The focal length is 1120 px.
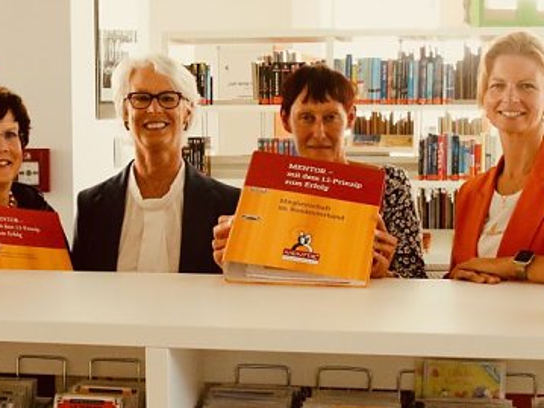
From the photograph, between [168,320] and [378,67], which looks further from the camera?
[378,67]

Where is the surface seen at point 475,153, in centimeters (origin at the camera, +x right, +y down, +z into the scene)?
(131, -32, 734)

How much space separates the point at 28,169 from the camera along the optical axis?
5395 mm

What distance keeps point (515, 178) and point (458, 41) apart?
485 cm

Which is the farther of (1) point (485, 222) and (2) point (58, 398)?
(1) point (485, 222)

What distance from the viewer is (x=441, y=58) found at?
24.3 ft

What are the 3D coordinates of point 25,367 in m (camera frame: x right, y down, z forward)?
(-0.45, 0.30, 2.00)

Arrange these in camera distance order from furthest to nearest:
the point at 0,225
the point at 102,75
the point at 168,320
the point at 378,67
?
the point at 378,67 → the point at 102,75 → the point at 0,225 → the point at 168,320

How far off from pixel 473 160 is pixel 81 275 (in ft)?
17.8

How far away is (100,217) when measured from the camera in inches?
118

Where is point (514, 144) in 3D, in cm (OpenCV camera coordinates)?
(61, -15, 286)

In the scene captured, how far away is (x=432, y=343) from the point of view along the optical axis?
1.58 meters

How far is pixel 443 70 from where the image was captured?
7.37 m

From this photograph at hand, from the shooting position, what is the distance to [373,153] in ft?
24.3

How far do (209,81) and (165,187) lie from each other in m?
4.49

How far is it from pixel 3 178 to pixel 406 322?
1712 mm

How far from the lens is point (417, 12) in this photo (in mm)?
11490

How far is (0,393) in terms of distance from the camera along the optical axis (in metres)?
1.86

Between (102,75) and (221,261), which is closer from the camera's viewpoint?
(221,261)

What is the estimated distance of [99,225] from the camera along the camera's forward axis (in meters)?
2.99

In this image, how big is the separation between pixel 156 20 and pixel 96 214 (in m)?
7.72

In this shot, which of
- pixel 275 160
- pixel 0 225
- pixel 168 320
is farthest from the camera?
pixel 0 225

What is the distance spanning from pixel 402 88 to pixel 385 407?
19.1 ft
